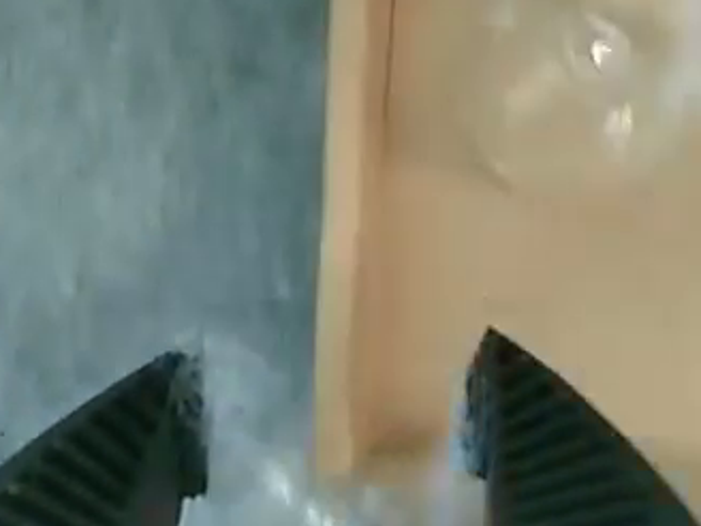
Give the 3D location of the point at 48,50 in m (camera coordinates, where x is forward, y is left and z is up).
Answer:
(0.187, 0.060, 0.043)

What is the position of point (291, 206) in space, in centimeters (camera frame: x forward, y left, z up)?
(18.4, 1.1, 1.1)

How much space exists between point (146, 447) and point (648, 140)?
0.113 meters

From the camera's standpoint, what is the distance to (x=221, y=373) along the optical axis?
183 mm

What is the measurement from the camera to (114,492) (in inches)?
3.98

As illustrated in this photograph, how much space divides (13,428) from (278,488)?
53 millimetres

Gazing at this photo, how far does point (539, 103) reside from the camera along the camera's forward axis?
0.182 metres

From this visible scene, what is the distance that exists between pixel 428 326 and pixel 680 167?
0.053 metres

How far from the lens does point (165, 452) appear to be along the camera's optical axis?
11.7cm

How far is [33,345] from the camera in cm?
18.5

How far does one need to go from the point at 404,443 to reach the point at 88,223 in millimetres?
74

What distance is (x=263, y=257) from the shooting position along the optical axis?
0.184 metres

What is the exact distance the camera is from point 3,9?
18.8 cm

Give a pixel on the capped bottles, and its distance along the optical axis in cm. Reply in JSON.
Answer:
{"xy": [588, 60], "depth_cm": 18.2}

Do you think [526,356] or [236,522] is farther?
[236,522]

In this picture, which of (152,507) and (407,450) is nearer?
(152,507)

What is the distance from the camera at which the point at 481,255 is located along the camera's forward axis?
18.1 centimetres
